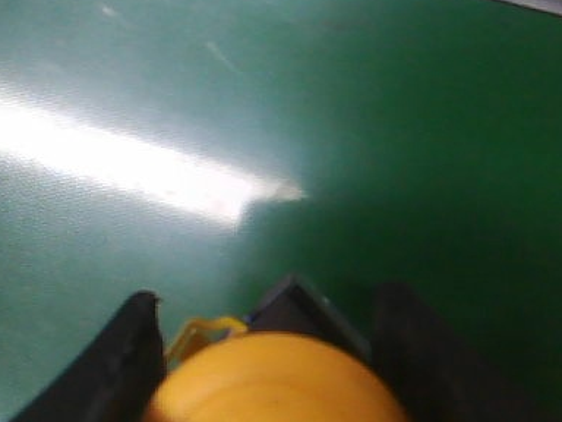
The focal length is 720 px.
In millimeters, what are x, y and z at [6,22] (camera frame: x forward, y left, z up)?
(193, 75, 51)

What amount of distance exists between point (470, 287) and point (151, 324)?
4.21 inches

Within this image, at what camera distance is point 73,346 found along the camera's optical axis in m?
0.19

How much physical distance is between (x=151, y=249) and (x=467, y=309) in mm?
83

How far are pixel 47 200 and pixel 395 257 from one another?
0.09m

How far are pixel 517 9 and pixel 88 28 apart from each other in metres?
0.11

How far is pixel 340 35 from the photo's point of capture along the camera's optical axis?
0.19 metres

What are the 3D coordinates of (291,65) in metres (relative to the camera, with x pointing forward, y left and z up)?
(0.189, -0.003, 0.039)

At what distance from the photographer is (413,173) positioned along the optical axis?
188mm

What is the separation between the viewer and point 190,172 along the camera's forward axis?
0.19 metres

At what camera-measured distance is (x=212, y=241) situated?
190 mm

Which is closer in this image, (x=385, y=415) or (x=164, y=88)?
(x=385, y=415)

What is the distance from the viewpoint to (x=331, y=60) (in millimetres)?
189

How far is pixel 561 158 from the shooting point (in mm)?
186

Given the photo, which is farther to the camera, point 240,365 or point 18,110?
point 18,110

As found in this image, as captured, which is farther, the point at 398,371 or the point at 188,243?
the point at 188,243

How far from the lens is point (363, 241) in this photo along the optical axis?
189 mm

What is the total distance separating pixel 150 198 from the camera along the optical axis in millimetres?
191

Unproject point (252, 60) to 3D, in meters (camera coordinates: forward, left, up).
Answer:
(0.189, 0.008, 0.040)

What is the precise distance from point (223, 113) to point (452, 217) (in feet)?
0.21

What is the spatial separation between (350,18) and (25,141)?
0.306 feet
